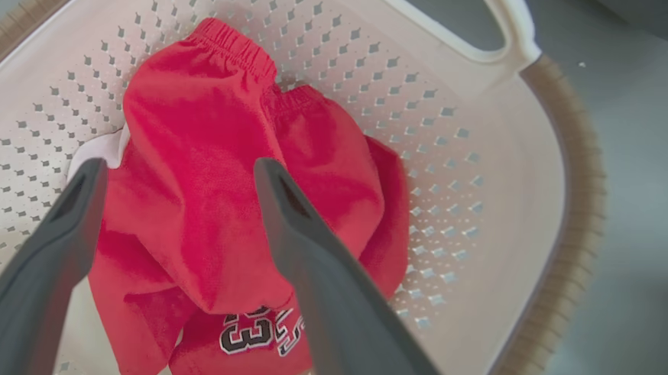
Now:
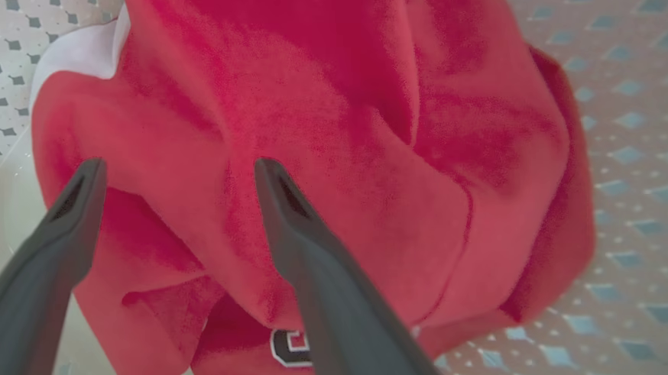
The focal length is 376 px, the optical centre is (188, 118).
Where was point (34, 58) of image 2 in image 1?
[68, 156]
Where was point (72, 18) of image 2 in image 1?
[93, 130]
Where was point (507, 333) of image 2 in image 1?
hidden
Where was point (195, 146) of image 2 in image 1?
[170, 210]
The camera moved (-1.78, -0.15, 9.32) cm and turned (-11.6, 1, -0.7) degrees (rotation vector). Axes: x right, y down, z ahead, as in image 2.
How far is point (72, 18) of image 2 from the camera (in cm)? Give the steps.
Match in image 1: (93, 130)
Lens distortion: small
Corrected for the turn = (93, 130) rotated by (11.6, -1, 0.7) degrees = (85, 52)
Shift in y = 52 - 18 = 34 px
Pixels from centre = 52 - 118 = -66 px
Depth = (focal length * move down - pixels from centre * move ahead) / shift = (376 * (-0.15) - (-66) * 9.32) / 34 = (-56.4 - (-615.12)) / 34 = 558.72 / 34 = 16.4 cm
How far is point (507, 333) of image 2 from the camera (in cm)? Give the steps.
Match in image 1: hidden, so can't triangulate
Estimated depth ≈ 13.5 cm
